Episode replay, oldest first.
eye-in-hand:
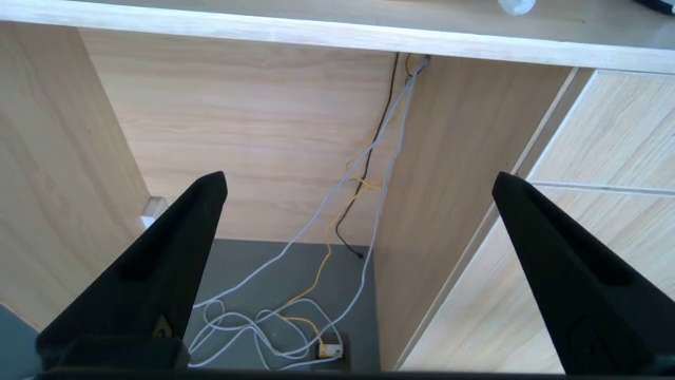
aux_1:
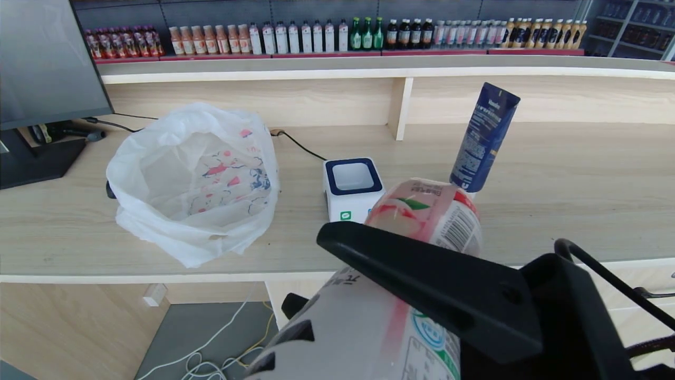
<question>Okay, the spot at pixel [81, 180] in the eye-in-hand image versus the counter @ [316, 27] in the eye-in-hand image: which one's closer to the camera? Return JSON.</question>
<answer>{"estimate": "counter @ [316, 27] in the eye-in-hand image"}</answer>
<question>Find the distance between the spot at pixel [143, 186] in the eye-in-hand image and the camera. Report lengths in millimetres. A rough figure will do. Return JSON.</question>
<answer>{"estimate_mm": 1012}</answer>
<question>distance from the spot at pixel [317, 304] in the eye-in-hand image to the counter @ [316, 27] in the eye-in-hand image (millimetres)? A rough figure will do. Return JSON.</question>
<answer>{"estimate_mm": 935}</answer>
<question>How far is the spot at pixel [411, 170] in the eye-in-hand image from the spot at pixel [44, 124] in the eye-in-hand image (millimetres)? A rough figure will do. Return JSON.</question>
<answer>{"estimate_mm": 720}</answer>
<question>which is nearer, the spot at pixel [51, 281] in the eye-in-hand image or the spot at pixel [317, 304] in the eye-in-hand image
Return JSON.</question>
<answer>{"estimate": "spot at pixel [51, 281] in the eye-in-hand image"}</answer>
